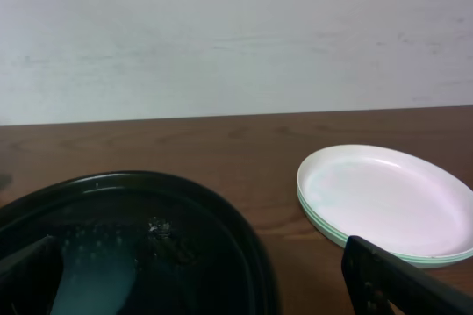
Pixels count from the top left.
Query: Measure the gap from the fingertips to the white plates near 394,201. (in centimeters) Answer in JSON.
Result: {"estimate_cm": 33.3}
